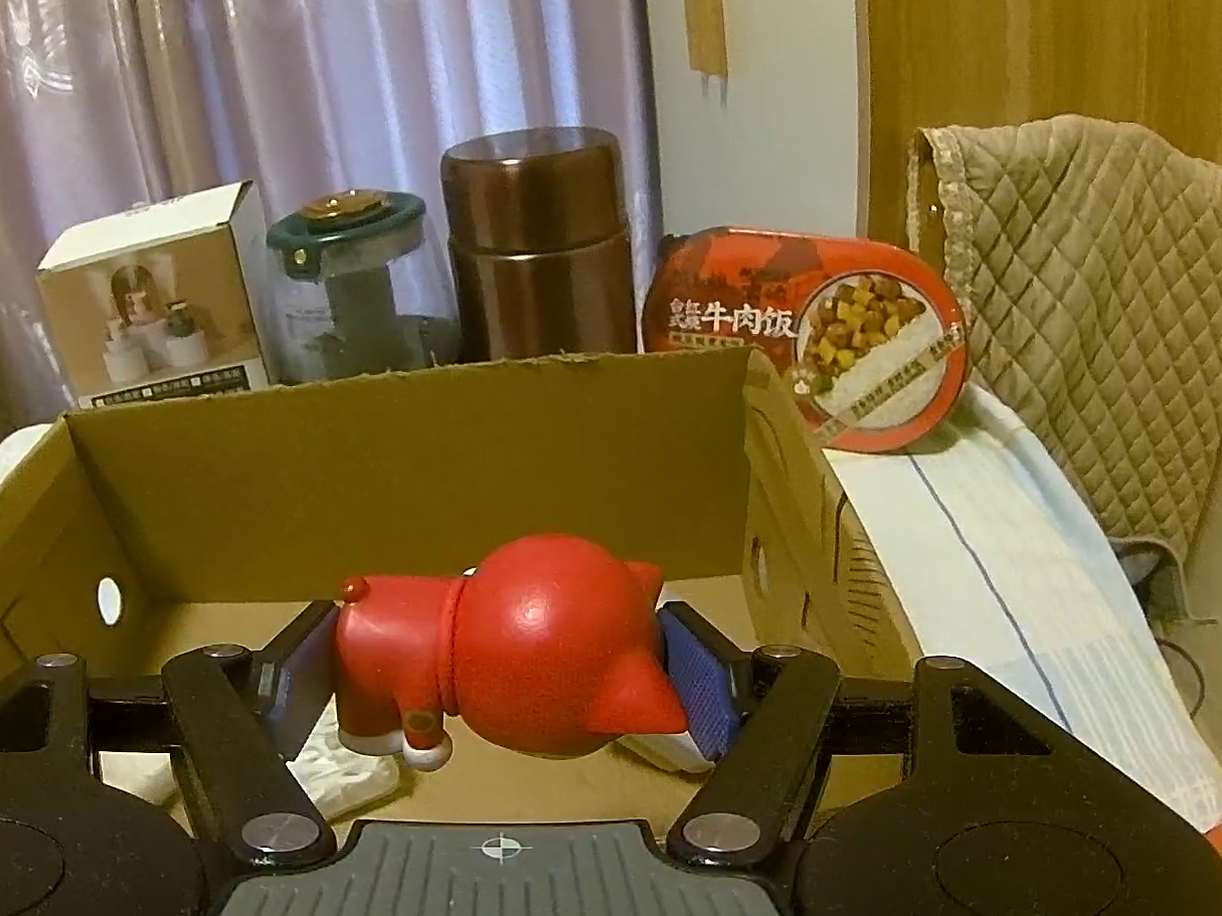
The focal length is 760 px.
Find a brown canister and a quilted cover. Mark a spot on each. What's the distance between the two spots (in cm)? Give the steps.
Brown canister: at (532, 200), depth ~ 40.5 cm
Quilted cover: at (1096, 254), depth ~ 43.3 cm
Difference in the image plane ~ 44.3 cm
Depth difference = 43.3 - 40.5 = 2.8 cm
Distance = sqrt(difference in the image plane**2 + depth difference**2) = sqrt(44.3**2 + 2.8**2) = 44.4 cm
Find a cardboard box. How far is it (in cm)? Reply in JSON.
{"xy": [152, 309], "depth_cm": 41.3}
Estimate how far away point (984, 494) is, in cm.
38.0
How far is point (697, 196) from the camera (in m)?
1.01
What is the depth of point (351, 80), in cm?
120.1
